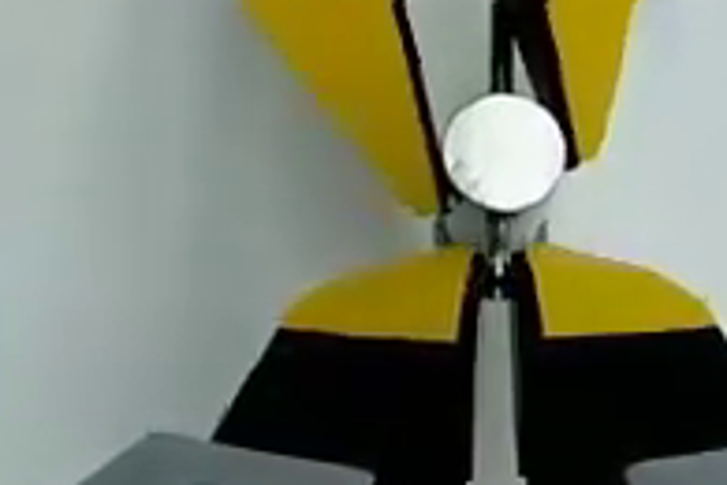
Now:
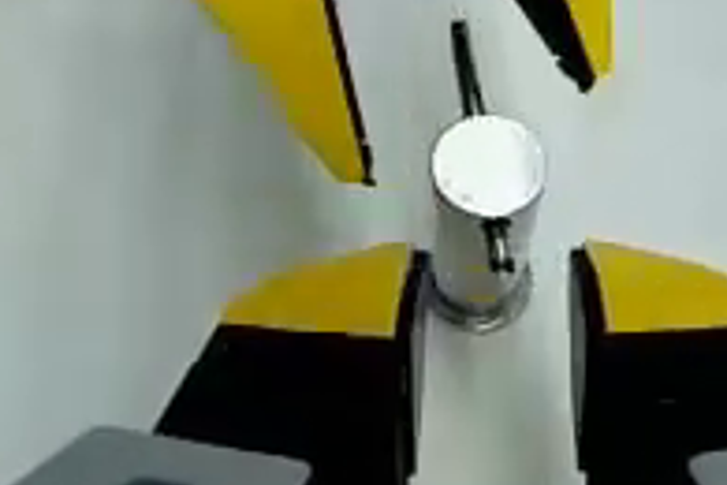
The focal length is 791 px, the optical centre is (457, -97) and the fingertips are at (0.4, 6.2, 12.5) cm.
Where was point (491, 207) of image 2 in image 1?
[499, 199]
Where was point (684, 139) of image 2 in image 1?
out of view
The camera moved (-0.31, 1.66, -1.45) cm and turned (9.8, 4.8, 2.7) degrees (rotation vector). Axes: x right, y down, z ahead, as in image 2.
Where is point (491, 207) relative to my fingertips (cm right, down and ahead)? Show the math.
Same point in image 1: (499, 199)
Lens distortion: noticeable, but triangulation still works here
With the camera's turn undone = (499, 199) rotated by (-9.8, -4.8, -2.7) degrees = (452, 364)
Parallax in y = 364 - 207 = 157 px
Pixels from centre = 364 - (-97) = 461 px
Depth = (focal length * move down - pixels from centre * move ahead) / parallax = (791 * 1.66 - 461 * (-1.45)) / 157 = (1313.06 - (-668.45)) / 157 = 1981.51 / 157 = 12.6 cm
Right of the camera: about 0.6 cm
Down from the camera: about 5.1 cm
Offset = (right, down, depth) - fingertips = (0.6, 5.1, 12.6) - (0.4, 6.2, 12.5) = (0.2, -1.1, 0.1) cm
Between the fingers? maybe
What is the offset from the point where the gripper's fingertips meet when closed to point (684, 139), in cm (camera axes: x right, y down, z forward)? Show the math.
Same point in image 1: out of view, so can't triangulate
Depth by eye: about 20.1 cm
Right of the camera: about 6.1 cm
Down from the camera: about 6.4 cm
Offset = (right, down, depth) - fingertips = (6.1, 6.4, 20.1) - (0.4, 6.2, 12.5) = (5.7, 0.2, 7.6) cm
Between the fingers? no
